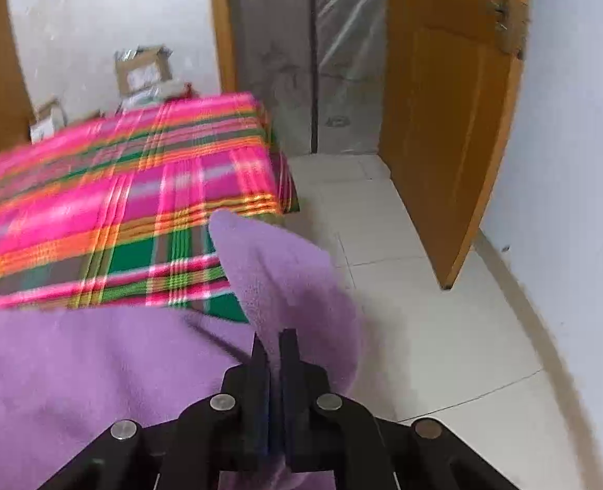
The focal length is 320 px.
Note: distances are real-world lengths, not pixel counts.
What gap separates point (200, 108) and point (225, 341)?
0.460m

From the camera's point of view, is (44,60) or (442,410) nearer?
(442,410)

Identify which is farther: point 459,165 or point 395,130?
point 395,130

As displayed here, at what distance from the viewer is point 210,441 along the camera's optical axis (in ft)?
0.197

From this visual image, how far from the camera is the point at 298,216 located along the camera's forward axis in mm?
1413

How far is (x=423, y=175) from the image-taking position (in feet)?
4.017

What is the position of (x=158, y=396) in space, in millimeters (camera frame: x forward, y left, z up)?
(124, 65, -70)

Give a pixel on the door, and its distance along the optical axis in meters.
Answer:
(445, 98), 0.935 meters

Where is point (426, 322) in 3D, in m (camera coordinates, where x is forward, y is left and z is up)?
(0.986, -0.421, -0.254)

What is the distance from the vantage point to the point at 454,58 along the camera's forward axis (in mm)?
808

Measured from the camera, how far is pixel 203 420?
0.066m

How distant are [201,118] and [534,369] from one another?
117.6cm

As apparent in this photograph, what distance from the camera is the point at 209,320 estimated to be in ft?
0.522

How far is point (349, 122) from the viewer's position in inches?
67.70

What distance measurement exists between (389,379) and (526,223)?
27.90 inches

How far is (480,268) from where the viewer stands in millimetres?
1147

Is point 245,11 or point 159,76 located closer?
point 159,76

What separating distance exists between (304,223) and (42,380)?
1.269 metres
